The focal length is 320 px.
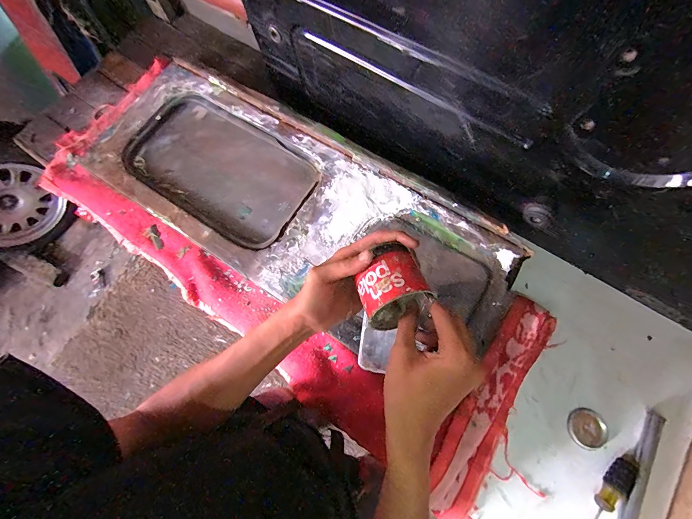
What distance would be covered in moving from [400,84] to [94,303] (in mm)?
1543

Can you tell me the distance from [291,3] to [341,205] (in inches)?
15.15

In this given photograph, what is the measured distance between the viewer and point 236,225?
71.0cm

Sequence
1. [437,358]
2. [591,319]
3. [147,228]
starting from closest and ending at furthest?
[437,358]
[591,319]
[147,228]

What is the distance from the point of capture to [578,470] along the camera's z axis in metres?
0.594

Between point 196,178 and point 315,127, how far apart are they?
0.300 metres

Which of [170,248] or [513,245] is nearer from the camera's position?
[513,245]

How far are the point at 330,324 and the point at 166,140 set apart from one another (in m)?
0.699

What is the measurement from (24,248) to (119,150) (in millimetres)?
1214

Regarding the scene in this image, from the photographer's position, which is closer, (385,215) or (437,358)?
(437,358)

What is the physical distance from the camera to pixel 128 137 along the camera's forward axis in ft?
2.519

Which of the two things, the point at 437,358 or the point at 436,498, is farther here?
the point at 436,498

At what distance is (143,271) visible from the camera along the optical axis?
142.0 centimetres

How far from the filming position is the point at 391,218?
684mm

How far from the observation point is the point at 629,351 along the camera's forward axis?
0.655 meters

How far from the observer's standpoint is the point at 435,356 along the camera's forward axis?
0.903 ft

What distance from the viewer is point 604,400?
63.4 centimetres

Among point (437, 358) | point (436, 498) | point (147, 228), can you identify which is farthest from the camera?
point (147, 228)

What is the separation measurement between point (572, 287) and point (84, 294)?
1.951 metres

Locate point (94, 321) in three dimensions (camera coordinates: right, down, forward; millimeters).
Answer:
(-1069, 263, 1352)

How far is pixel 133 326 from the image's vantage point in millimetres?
1368

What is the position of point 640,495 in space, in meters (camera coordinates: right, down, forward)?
(0.520, 0.417, 0.559)

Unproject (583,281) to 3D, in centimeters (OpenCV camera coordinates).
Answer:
(53.6, 5.0, 71.3)
